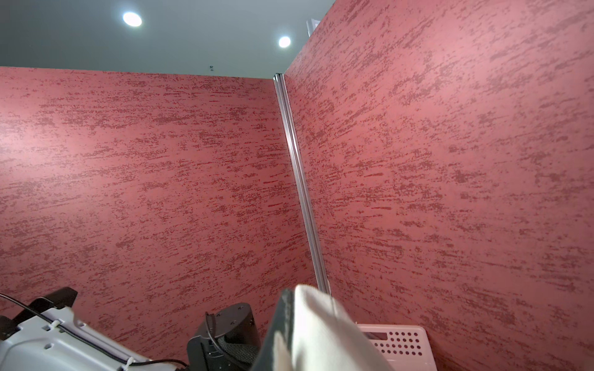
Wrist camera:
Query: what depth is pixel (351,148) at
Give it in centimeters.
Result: That's 62.4 centimeters.
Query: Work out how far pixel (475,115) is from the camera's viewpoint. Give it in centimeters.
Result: 36.4 centimeters, roughly.
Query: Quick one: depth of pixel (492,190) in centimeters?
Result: Pixel (492,190) sits about 36.3 centimeters away.
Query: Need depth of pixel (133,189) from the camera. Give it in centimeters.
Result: I'd say 62.2 centimeters.
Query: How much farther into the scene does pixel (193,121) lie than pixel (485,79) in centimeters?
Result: About 38.1 centimeters further away.
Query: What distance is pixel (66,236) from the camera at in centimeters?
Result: It's 54.4 centimeters away.
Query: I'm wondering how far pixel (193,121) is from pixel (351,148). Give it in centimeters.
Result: Around 54.2 centimeters, point to point.
